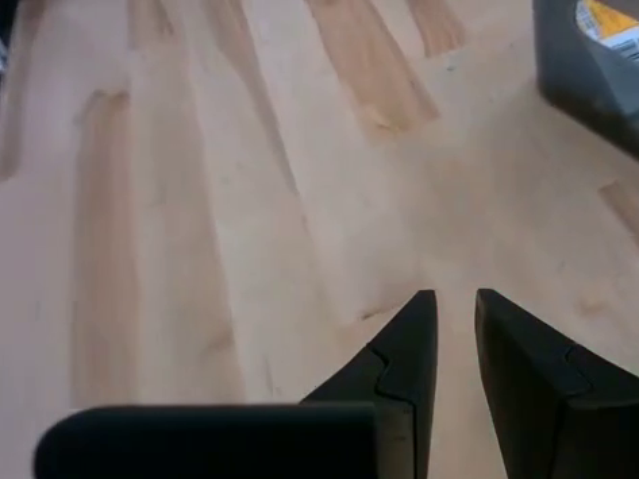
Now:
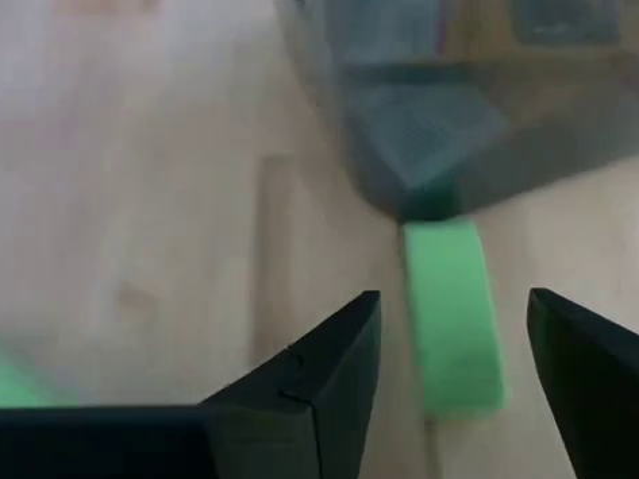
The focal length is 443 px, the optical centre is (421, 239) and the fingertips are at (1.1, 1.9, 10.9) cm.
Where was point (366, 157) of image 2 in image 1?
out of view
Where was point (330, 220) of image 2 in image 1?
out of view
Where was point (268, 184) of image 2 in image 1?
[617, 204]
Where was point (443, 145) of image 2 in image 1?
out of view
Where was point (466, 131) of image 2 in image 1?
out of view
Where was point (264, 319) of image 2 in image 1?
out of view
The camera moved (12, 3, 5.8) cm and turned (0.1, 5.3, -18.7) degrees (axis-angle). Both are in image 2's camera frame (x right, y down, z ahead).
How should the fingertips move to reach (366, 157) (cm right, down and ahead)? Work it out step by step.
Same point in image 1: out of view, so can't triangulate
Depth ≈ 13.9 cm
Right of the camera = (x − centre x) × depth / focal length = (366 − 421) × 13.9 / 443 = -1.7 cm
Down from the camera = (y − centre y) × depth / focal length = (157 − 239) × 13.9 / 443 = -2.6 cm
From the fingertips = (right, down, depth) − fingertips = (-1.7, -2.6, 13.9) − (1.1, 1.9, 10.9) = (-2.8, -4.5, 3.0) cm
Between the fingers? no
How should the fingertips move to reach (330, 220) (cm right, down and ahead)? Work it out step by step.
Same point in image 1: out of view, so can't triangulate
Depth ≈ 14.0 cm
Right of the camera = (x − centre x) × depth / focal length = (330 − 421) × 14.0 / 443 = -2.9 cm
Down from the camera = (y − centre y) × depth / focal length = (220 − 239) × 14.0 / 443 = -0.6 cm
From the fingertips = (right, down, depth) − fingertips = (-2.9, -0.6, 14.0) − (1.1, 1.9, 10.9) = (-4.0, -2.5, 3.1) cm
Between the fingers? no
